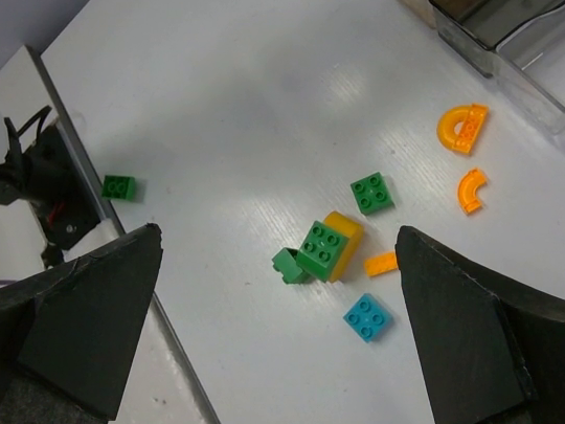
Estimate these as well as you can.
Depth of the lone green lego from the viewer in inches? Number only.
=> 21.0
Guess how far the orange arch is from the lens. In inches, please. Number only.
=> 15.2
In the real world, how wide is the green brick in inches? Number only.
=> 1.3
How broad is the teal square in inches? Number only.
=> 1.4
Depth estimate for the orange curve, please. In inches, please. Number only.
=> 14.8
